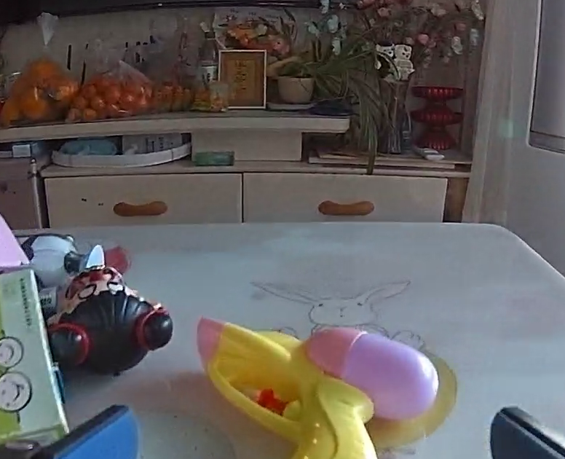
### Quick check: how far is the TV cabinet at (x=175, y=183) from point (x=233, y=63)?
0.35 m

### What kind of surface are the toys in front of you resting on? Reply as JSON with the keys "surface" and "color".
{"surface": "table", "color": "white"}

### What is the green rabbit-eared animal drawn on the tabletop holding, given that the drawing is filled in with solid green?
The rabbit drawing isn't filled in with green; it is a plain line drawing on the pale tabletop.

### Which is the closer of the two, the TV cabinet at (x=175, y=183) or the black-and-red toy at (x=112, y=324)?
The black-and-red toy

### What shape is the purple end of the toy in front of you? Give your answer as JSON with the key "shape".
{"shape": "rounded, like an egg"}

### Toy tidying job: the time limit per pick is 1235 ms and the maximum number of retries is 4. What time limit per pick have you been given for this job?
1235 ms

